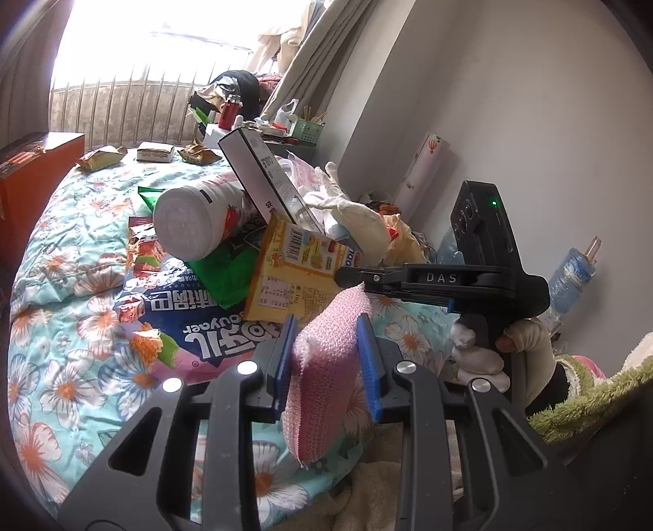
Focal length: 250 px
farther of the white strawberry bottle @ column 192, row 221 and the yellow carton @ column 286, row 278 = the yellow carton
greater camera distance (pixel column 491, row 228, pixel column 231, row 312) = pixel column 231, row 312
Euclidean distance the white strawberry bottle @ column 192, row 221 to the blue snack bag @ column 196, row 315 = 7.7 cm
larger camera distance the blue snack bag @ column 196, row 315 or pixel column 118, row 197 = pixel column 118, row 197
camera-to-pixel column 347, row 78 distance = 129.8 cm
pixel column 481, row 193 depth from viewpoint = 17.9 cm
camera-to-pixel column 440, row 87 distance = 144.1 cm
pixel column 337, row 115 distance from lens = 142.1 cm
